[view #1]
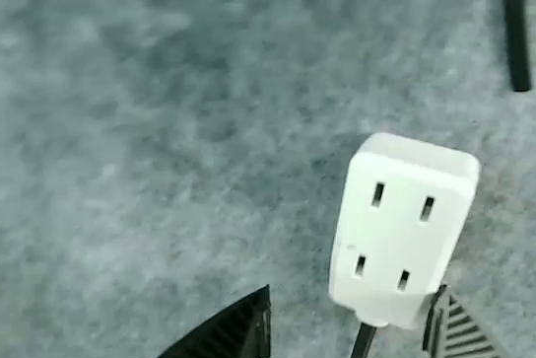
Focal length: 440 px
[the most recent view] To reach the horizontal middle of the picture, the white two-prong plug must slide left.
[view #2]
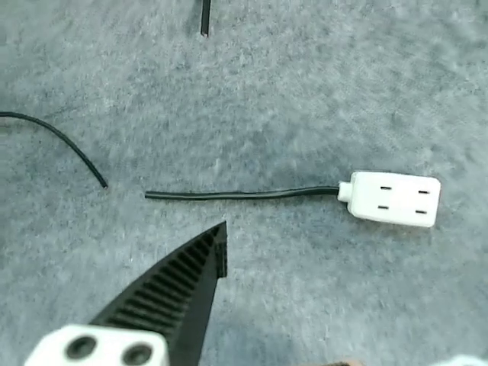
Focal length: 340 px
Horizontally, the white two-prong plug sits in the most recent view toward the right.
